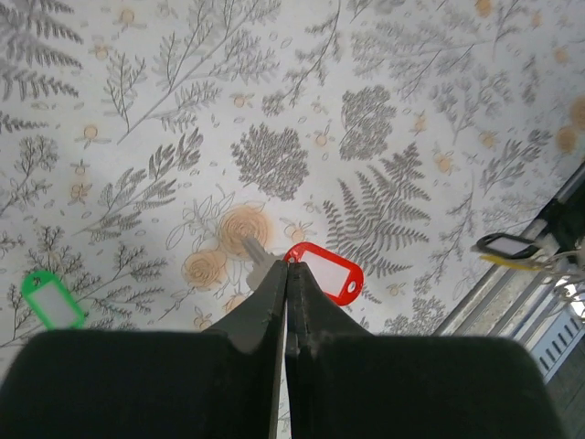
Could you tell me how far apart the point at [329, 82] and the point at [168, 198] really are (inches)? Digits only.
6.3
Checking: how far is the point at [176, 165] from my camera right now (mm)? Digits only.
259
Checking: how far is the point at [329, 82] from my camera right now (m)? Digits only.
0.295
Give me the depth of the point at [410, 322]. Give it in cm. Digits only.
31.3
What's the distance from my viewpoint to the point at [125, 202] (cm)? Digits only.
24.8
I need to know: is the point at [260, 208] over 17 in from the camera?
no
